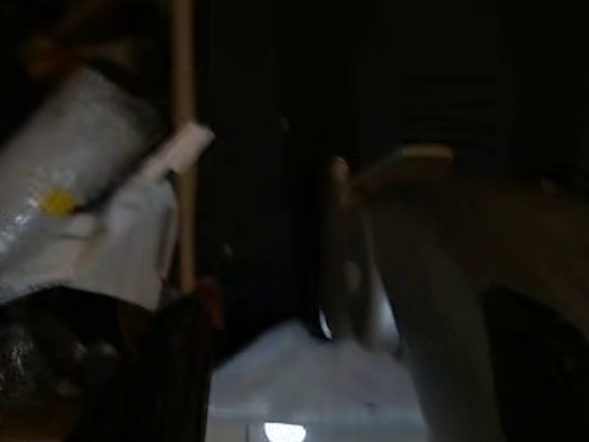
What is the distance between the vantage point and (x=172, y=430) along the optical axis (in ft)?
0.274

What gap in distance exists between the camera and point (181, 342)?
89 mm

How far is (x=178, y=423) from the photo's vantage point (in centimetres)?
8.6

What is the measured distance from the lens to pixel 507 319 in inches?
3.80

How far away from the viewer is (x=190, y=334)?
9.3cm

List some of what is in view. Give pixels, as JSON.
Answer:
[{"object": "pale plastic-wrapped packet", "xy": [59, 184]}]
